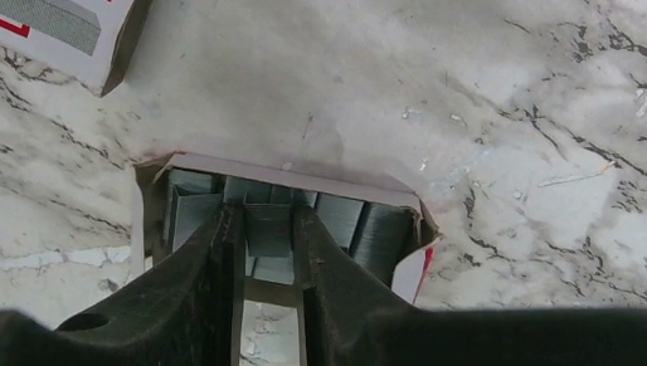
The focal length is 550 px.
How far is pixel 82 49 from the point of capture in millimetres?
116

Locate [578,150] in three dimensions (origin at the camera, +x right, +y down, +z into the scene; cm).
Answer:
(6.7, -0.9, 14.9)

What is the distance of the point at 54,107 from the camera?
0.462 feet

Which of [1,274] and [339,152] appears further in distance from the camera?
[1,274]

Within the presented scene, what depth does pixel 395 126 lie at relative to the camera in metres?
0.14

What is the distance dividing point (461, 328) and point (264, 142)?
117mm

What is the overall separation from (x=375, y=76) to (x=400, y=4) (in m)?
0.02

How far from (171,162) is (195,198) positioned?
1.1cm

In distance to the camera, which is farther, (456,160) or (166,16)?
(456,160)

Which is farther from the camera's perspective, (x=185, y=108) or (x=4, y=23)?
(x=185, y=108)

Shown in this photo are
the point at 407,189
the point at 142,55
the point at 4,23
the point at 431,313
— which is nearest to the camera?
the point at 431,313

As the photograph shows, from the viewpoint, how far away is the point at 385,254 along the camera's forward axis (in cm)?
15.8

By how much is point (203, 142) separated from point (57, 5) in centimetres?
5.1

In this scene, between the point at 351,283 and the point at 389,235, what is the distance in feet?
0.21

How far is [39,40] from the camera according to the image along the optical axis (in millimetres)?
114

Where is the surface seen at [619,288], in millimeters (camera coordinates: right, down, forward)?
(91, 32, 176)

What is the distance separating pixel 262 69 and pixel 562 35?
7.3cm

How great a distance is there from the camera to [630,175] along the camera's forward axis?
153 mm

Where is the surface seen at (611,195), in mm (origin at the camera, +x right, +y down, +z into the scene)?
(80, 3, 157)

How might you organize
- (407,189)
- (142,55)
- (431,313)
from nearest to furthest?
(431,313), (142,55), (407,189)

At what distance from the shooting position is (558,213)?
160 millimetres

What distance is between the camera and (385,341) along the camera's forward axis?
0.111 feet

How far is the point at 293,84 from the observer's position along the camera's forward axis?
0.452 ft
